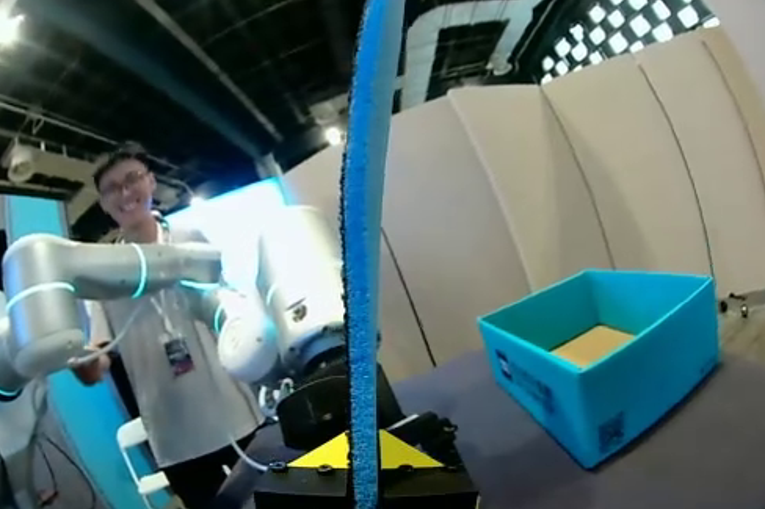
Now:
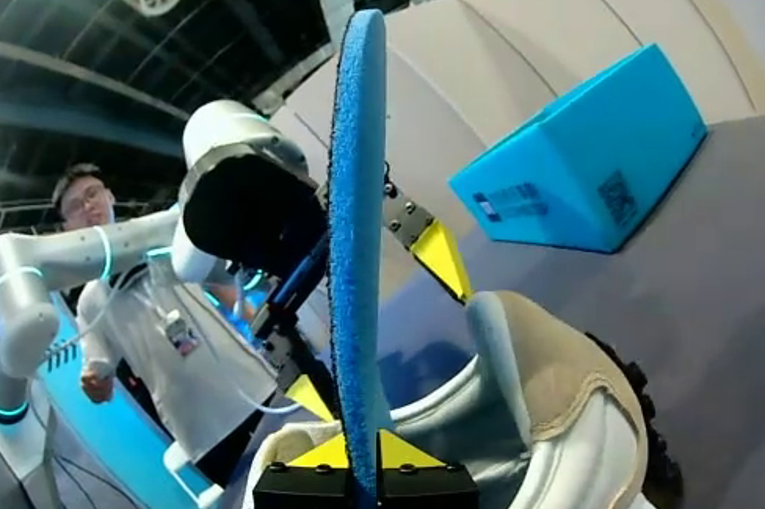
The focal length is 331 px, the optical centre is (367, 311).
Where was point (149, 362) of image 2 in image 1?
[144, 369]
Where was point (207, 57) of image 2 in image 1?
[284, 49]
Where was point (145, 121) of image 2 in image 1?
[203, 88]
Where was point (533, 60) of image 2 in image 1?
[588, 172]
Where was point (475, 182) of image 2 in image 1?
[503, 345]
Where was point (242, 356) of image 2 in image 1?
[231, 389]
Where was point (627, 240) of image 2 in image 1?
[605, 462]
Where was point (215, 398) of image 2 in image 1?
[196, 422]
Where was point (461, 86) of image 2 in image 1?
[513, 180]
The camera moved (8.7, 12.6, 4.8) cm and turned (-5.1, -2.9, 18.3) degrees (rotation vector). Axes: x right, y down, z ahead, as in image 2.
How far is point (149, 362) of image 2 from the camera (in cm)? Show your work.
In image 1: (144, 369)
Lens distortion: too large to triangulate
Depth by eye ≈ 73.7 cm
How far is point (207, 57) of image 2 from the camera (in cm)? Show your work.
In image 1: (284, 49)
Lens distortion: too large to triangulate
Depth by eye ≈ 343.7 cm
